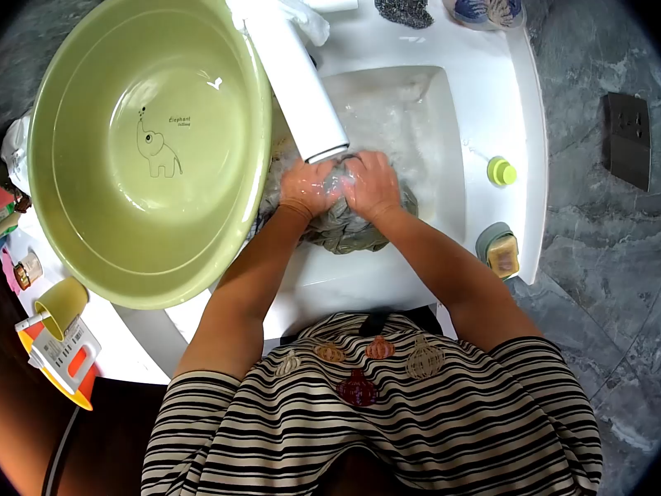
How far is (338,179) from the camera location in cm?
42.6

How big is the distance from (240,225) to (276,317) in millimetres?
305

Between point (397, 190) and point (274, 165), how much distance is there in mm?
225

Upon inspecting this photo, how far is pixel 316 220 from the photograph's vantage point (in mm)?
482

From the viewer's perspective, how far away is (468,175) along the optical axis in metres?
0.379

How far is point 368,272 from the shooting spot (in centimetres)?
47.6

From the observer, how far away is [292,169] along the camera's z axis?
0.428 meters

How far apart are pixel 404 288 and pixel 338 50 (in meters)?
0.441

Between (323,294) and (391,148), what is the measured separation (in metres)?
0.301

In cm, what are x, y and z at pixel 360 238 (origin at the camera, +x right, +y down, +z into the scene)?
(5.7, -1.8, 47.9)

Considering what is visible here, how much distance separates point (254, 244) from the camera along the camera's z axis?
0.381 meters

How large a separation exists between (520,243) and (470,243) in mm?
170

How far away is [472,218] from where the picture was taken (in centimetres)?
41.5

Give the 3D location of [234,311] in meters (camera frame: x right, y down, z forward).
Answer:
(-0.110, 0.073, 0.270)

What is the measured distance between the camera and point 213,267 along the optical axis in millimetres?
245

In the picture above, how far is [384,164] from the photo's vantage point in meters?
0.426

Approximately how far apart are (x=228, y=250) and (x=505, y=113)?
1.628ft

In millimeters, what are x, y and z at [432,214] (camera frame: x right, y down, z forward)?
(221, -72, 519)

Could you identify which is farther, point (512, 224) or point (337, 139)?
point (512, 224)

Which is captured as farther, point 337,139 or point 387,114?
point 387,114
